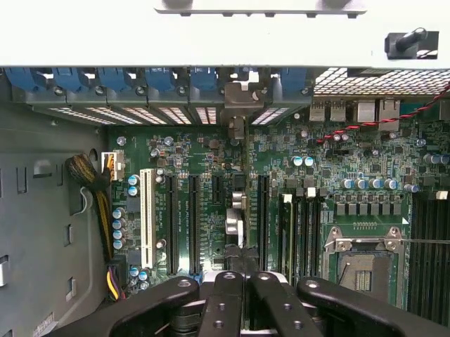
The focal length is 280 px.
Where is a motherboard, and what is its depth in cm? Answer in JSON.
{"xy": [324, 210], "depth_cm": 25.3}
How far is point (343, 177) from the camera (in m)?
0.251
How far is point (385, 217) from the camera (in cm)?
25.4
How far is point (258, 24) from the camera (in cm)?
9.5
